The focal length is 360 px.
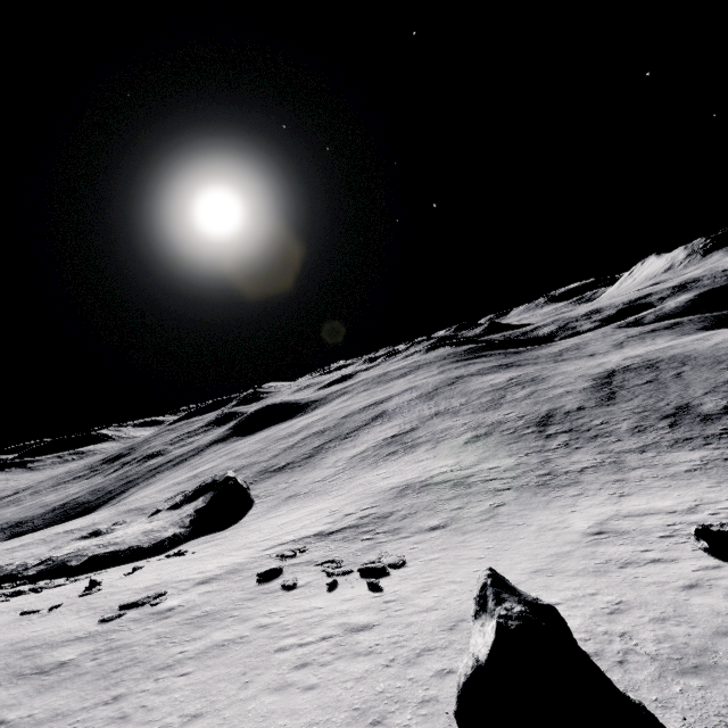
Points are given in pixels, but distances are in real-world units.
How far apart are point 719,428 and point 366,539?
93.8 ft

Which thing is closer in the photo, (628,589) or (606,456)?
(628,589)

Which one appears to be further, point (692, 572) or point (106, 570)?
point (106, 570)

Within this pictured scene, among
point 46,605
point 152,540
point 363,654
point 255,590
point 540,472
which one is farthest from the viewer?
point 152,540

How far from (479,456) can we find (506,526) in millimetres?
16105

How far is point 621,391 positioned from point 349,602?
4242cm

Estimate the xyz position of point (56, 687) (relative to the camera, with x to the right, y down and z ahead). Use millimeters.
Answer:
(-9675, 10176, 11445)

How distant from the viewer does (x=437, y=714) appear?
24.7 feet

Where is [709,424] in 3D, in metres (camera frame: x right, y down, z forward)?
(27.55, 4.86, 29.05)

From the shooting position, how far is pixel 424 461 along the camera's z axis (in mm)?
39062

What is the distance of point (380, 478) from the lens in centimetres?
3738

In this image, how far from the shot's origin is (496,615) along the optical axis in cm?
685

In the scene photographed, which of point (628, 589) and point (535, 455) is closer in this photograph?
point (628, 589)

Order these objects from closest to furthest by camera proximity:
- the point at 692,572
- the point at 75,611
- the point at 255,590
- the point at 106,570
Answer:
1. the point at 692,572
2. the point at 255,590
3. the point at 75,611
4. the point at 106,570

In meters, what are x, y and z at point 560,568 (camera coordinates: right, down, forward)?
(7.22, 7.51, 13.39)

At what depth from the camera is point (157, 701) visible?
976 cm

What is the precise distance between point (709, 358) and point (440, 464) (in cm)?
3663

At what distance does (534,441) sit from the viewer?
3547 cm

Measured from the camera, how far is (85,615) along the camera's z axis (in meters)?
17.4

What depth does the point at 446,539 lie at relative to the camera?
18.8 meters

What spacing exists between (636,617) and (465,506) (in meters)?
13.6

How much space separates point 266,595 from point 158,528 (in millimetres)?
30498

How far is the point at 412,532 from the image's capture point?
2091 cm
